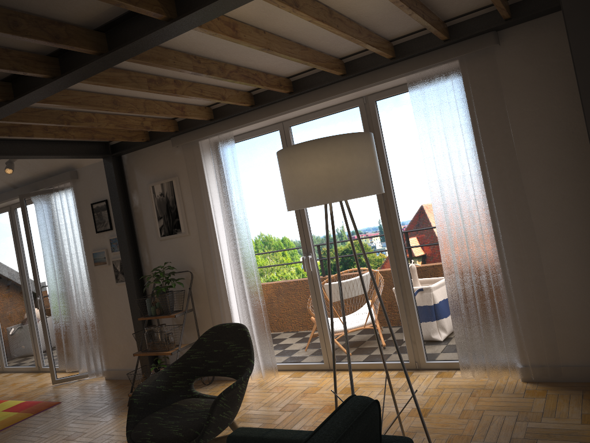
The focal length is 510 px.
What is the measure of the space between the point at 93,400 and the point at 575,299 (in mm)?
4351

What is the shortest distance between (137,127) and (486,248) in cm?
293

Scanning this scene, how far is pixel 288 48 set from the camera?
3157 mm

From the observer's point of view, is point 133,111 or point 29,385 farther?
point 29,385

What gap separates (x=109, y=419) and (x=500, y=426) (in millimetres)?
3157

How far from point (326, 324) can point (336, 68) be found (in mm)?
2198

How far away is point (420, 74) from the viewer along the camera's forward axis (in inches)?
144

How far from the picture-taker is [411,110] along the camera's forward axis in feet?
13.1

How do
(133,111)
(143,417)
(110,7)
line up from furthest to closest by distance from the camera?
(133,111) > (143,417) > (110,7)

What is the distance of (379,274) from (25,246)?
16.4 ft

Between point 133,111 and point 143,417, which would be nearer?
point 143,417

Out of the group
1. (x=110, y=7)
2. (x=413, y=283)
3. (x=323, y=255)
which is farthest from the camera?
(x=323, y=255)

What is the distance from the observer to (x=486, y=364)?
3.57 m

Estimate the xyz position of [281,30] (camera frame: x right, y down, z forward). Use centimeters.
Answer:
(-8, -100, 302)

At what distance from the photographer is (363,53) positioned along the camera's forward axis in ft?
12.4

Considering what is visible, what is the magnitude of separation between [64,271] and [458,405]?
4566 mm

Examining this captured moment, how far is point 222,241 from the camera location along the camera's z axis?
15.3 ft

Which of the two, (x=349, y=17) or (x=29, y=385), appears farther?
(x=29, y=385)

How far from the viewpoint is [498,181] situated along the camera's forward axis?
11.3 ft

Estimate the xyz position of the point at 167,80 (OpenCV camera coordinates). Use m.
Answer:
(-0.86, -0.81, 3.45)

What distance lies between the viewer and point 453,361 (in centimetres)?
396

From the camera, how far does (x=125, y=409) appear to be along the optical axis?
4.53 m

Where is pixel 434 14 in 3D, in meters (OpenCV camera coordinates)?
(0.88, -1.16, 3.20)
